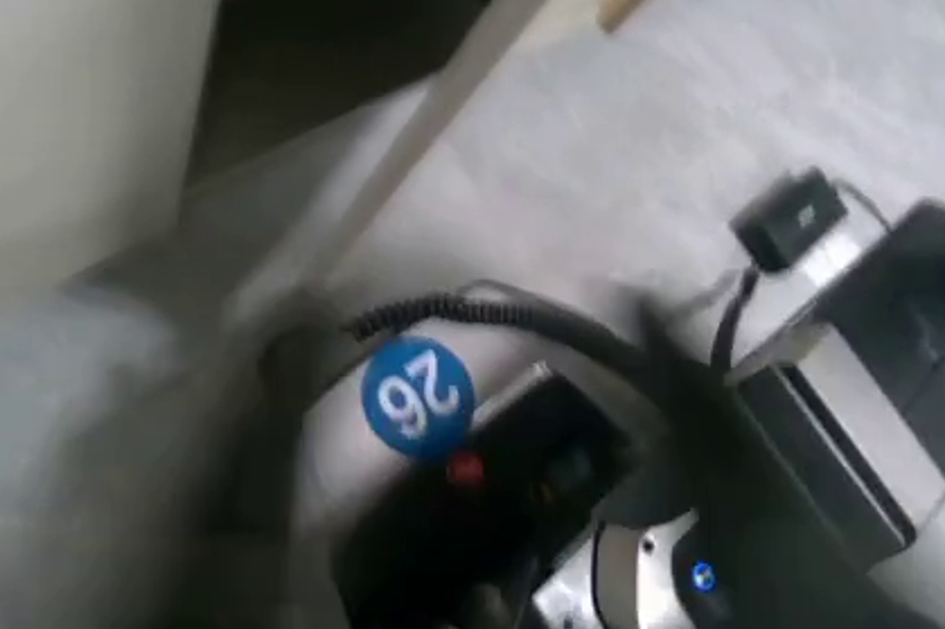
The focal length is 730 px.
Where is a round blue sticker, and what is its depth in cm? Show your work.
Position in the image: (420, 402)
Endpoints: (376, 354), (462, 440)
Apparent size = sqrt((462 - 376)^2 + (440 - 354)^2) = 122 px
Physical size: about 9.8 cm
Depth = focal length * physical size / apparent size = 730 * 9.8 / 122 = 58.6 cm
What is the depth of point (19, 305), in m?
0.683
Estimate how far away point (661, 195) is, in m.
1.106
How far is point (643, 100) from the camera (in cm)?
111.7
